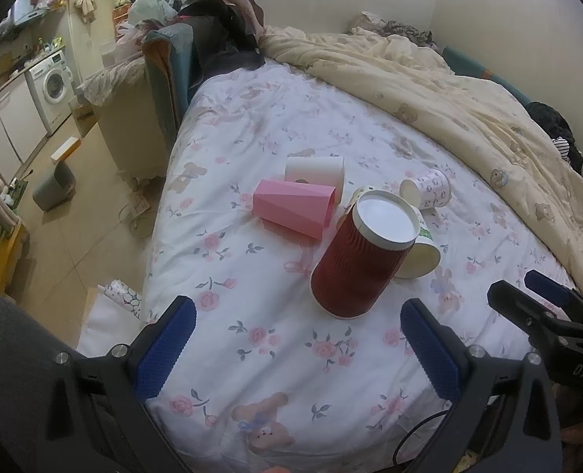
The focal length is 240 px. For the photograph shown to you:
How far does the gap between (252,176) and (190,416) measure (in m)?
0.33

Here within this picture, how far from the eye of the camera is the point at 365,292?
21.7 cm

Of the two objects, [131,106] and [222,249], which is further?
[131,106]

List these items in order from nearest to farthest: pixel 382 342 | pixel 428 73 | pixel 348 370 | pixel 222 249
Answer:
pixel 348 370
pixel 382 342
pixel 222 249
pixel 428 73

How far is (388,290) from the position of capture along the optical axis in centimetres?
28.5

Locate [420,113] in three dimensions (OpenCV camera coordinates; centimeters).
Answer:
(32.6, -31.1, 49.3)

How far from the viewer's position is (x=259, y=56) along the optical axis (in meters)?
0.76

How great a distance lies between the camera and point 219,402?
0.574 feet

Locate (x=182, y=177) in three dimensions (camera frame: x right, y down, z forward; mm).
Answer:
(-166, -89, 336)

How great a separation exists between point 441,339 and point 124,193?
123.5 cm

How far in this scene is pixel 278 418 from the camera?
0.578 ft

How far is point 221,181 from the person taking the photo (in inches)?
13.29

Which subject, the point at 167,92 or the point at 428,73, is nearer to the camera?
the point at 167,92

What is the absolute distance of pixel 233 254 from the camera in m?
0.28

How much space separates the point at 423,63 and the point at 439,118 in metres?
0.78

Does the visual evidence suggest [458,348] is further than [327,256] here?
No

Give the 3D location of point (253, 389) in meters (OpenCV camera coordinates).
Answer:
(-0.036, 0.142, 0.191)

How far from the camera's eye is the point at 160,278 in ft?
0.79

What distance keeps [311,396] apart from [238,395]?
0.224 feet

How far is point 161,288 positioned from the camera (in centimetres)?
23.3

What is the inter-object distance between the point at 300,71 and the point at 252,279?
0.77 m

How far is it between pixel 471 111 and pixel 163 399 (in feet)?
3.28

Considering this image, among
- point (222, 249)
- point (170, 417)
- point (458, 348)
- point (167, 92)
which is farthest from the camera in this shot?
point (167, 92)
